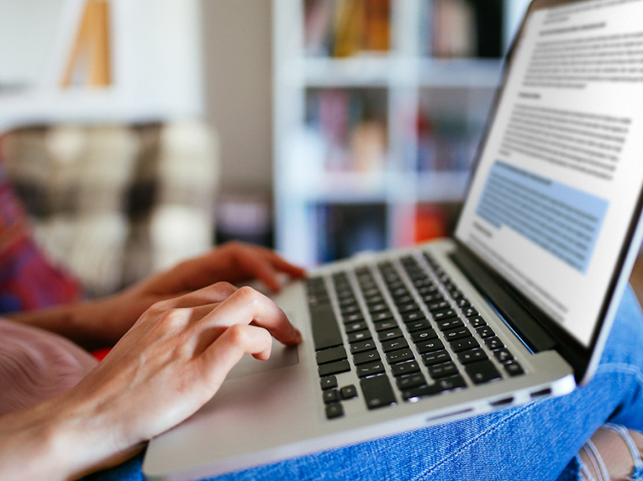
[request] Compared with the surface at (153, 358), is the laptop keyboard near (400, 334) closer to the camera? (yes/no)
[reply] no
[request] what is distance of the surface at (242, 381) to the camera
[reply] Its depth is about 36.2 cm.
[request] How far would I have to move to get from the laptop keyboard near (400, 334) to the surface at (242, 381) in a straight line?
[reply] My estimate is 9.1 cm.
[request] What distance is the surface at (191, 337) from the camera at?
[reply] It's about 34.1 cm away.
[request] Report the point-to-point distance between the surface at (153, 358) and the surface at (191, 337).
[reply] Around 2.0 cm, point to point.
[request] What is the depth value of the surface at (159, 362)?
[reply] It's about 33.4 cm away.
